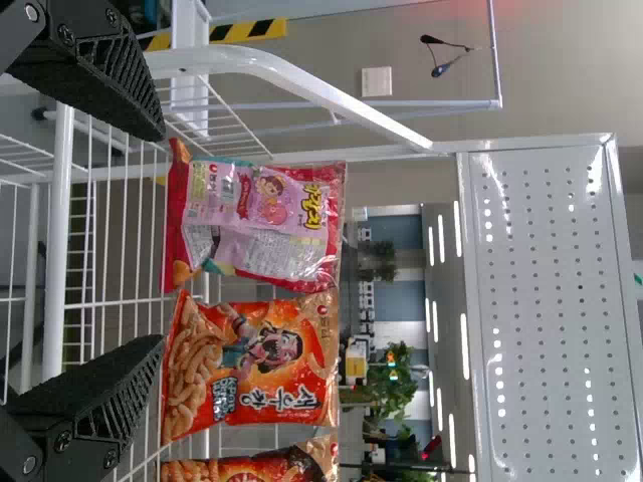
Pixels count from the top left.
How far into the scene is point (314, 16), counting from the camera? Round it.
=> 167 centimetres
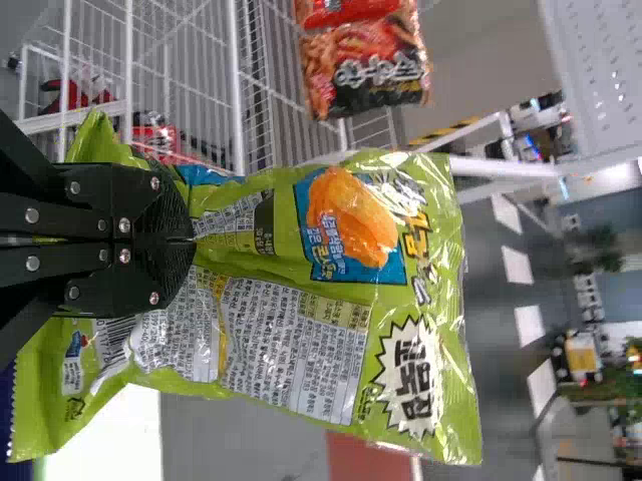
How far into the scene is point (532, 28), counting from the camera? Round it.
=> 160 centimetres
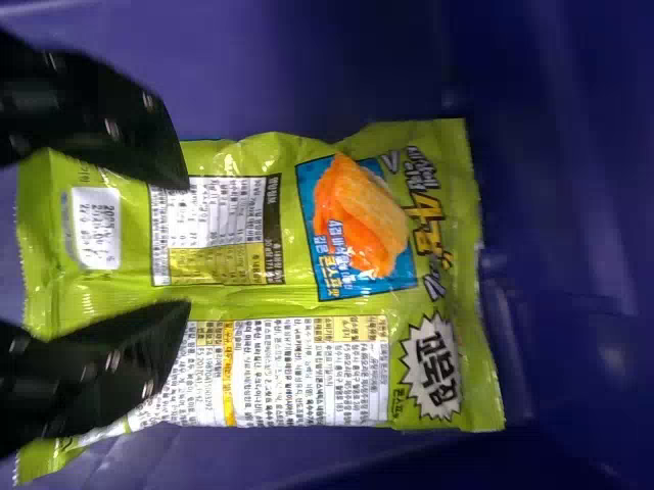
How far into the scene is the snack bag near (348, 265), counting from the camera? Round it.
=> 19 centimetres
